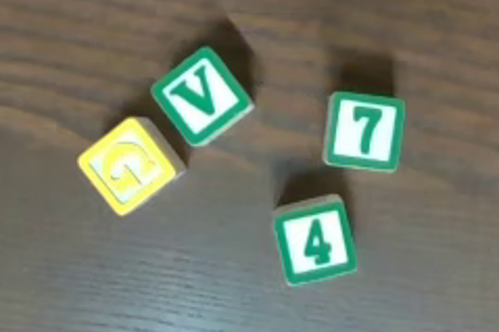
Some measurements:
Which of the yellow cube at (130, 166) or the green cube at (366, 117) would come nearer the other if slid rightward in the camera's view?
the yellow cube
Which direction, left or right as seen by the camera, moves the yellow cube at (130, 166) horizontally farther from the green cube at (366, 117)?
left
